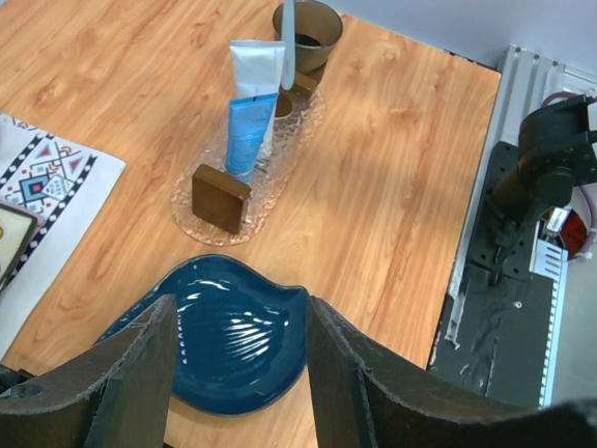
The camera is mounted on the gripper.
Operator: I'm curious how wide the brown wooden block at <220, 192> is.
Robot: about 6.1 cm
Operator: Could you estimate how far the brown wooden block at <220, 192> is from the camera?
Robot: about 45.0 cm
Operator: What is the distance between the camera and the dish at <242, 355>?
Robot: about 43.4 cm
